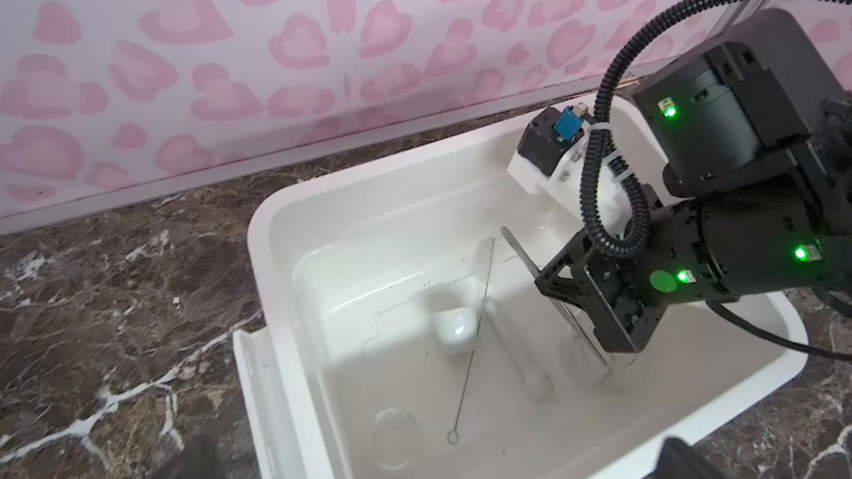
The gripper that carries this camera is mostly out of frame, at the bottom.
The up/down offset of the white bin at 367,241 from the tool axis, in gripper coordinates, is 11.1 cm down.
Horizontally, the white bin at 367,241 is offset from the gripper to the left.
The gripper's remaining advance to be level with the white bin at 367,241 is 27.3 cm.
